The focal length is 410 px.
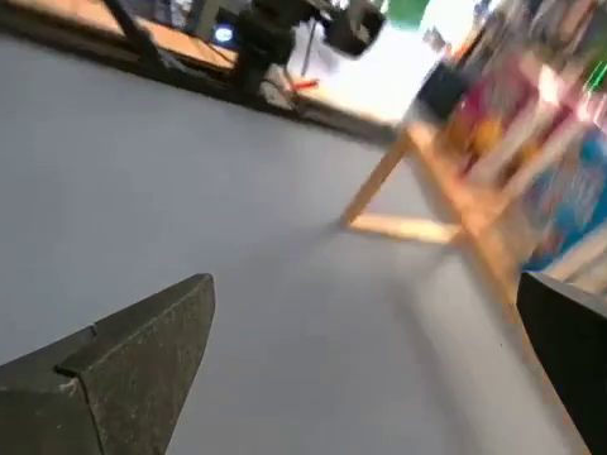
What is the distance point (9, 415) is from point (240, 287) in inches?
15.07

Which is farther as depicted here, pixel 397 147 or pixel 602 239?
pixel 397 147

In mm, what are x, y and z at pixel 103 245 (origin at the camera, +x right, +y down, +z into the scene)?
(-181, 17, 388)

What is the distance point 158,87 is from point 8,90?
0.183 meters

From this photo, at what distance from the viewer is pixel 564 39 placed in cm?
284.5

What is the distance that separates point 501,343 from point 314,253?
311 mm

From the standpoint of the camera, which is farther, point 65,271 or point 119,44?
point 119,44

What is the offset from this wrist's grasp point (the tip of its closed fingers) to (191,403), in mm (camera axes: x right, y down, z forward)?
(-107, 121, 223)

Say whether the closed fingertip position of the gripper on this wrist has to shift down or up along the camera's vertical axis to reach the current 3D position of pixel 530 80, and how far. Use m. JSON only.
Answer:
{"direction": "up", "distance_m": 0.161}

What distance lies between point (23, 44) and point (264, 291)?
42.6 cm

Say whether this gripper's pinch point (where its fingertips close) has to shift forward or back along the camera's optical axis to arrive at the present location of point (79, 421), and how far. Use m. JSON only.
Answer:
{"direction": "back", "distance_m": 0.048}

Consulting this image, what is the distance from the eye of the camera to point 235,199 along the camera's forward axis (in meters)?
0.516

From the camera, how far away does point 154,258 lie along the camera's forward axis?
1.329ft

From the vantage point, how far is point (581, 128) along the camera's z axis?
1.240 ft

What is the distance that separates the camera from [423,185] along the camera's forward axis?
2.617ft

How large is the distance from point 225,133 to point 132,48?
0.177 meters

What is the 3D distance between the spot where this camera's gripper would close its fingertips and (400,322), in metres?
0.422

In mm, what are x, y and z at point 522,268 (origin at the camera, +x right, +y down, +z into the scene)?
(192, 36, 342)

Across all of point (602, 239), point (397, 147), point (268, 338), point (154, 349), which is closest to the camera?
point (154, 349)

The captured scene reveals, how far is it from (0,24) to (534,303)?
2.168 ft

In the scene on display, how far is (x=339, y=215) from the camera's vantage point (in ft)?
1.954

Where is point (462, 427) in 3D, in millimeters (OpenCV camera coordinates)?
(175, 221, 438)

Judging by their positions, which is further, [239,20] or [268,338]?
[239,20]

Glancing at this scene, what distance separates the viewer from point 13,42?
0.516 m

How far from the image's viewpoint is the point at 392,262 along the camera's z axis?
580mm

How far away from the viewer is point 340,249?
0.546 meters

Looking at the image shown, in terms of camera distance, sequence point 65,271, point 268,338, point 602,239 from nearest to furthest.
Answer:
point 602,239, point 65,271, point 268,338
